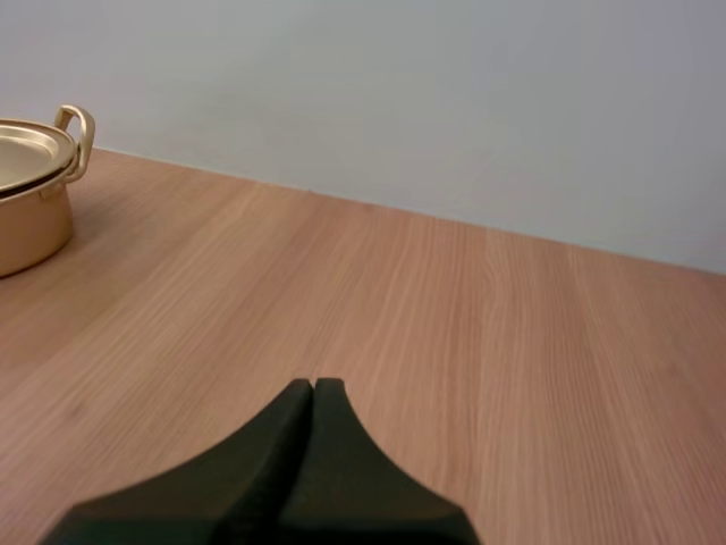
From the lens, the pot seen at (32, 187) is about 318 mm away.
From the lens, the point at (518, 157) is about 433 mm away.
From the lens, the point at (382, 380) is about 289 mm away.
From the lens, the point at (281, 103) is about 456 mm away.
